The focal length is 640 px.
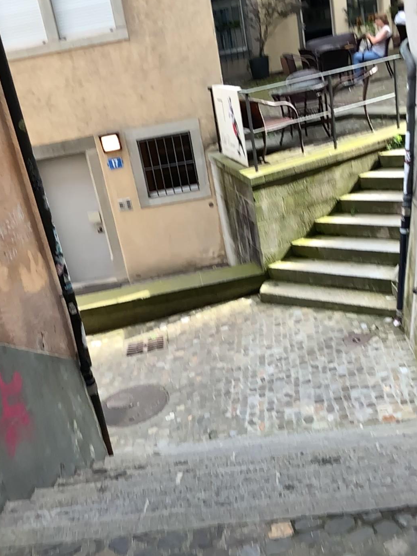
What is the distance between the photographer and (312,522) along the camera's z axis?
2204 millimetres

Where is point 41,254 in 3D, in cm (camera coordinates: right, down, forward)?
(-111, -15, 427)

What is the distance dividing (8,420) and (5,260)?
3.02 feet

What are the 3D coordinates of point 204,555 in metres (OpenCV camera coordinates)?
(-0.01, 0.92, 2.10)

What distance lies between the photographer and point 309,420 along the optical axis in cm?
452

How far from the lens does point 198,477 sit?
3047 mm

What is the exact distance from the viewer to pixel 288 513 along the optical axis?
2.24 meters

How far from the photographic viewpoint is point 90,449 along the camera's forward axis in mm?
4542

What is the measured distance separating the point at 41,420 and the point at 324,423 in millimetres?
1933

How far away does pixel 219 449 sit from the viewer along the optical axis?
144 inches

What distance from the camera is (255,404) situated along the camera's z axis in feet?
16.0

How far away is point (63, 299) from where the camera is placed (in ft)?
15.2

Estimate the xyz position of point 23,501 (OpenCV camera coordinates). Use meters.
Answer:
(-0.85, 1.03, 2.94)

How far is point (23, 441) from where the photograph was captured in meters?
3.43
